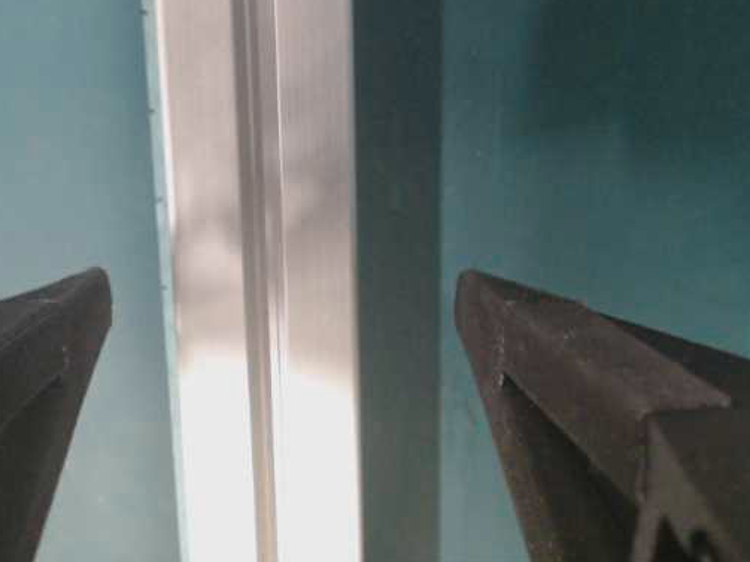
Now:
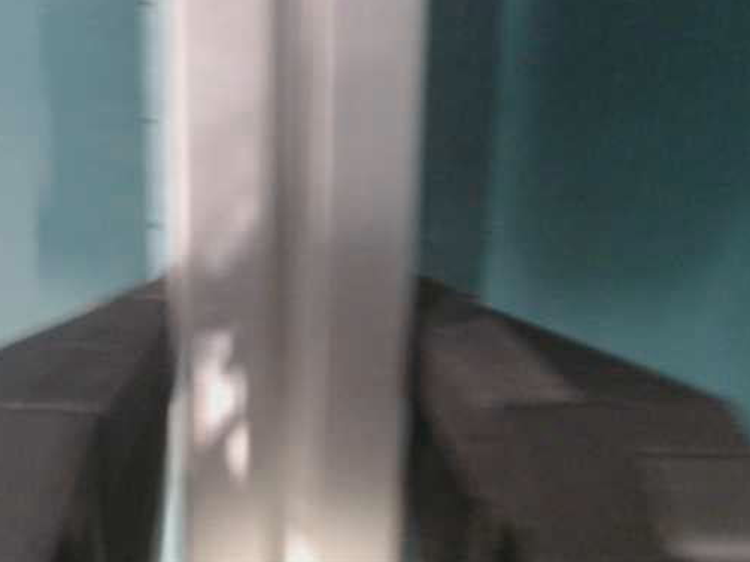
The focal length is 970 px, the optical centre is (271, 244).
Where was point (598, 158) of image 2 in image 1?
[542, 134]
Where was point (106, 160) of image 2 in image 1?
[117, 145]
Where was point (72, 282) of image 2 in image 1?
[90, 251]
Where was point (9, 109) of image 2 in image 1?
[34, 103]
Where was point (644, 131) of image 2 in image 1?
[581, 110]
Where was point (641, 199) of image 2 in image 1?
[581, 168]
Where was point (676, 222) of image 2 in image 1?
[612, 188]
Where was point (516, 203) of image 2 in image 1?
[472, 174]
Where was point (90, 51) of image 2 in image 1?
[101, 51]
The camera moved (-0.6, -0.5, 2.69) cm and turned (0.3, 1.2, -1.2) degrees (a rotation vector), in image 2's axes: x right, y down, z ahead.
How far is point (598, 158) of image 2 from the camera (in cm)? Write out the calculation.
Same point in image 1: (542, 134)
Lens distortion: small
Corrected for the turn = (542, 134) rotated by (-0.3, -1.2, 1.2) degrees = (522, 145)
Parallax in x = 522 - 598 = -76 px
Pixels from centre = 522 - 271 = 251 px
Depth = (focal length * move right - pixels from centre * move ahead) / parallax = (970 * (-0.6) - 251 * 2.69) / (-76) = (-582 - 675.19) / (-76) = -1257.19 / (-76) = 16.5 cm
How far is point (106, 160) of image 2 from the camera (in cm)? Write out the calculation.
Same point in image 1: (117, 145)
Lens distortion: small
Corrected for the turn = (117, 145) rotated by (-0.3, -1.2, 1.2) degrees = (98, 146)
Parallax in y = 146 - 160 = -14 px
Pixels from centre = 146 - 244 = -98 px
Depth = (focal length * move down - pixels from centre * move ahead) / parallax = (970 * (-0.5) - (-98) * 2.69) / (-14) = (-485 - (-263.62)) / (-14) = -221.38 / (-14) = 15.8 cm
